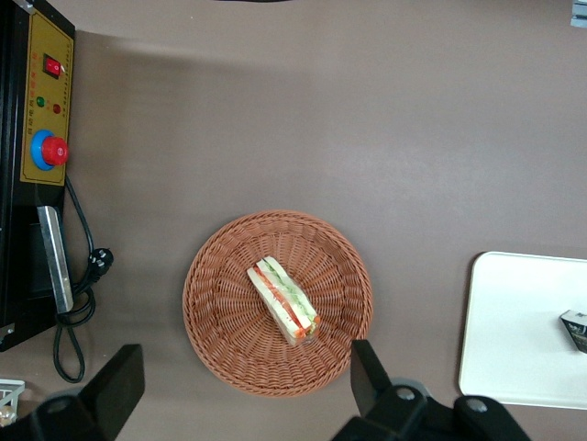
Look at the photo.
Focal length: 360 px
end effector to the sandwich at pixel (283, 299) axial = 328 millimetres.
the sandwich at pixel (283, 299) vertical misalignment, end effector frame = 109 millimetres down.
